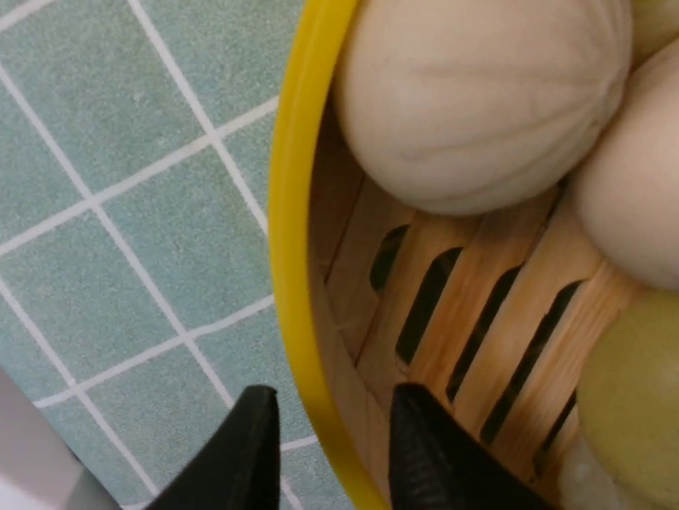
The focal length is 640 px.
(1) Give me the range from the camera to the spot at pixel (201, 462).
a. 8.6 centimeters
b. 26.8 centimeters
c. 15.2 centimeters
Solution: a.
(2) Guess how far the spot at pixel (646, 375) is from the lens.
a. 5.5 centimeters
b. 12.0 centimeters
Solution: b.
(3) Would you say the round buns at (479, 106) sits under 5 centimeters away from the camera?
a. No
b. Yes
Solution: a.
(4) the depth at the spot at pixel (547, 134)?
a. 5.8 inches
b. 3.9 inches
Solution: b.
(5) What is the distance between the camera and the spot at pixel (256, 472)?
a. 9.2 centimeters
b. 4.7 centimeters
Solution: a.
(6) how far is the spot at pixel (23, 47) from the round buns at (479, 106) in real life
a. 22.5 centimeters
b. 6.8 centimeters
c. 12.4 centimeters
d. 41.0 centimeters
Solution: c.
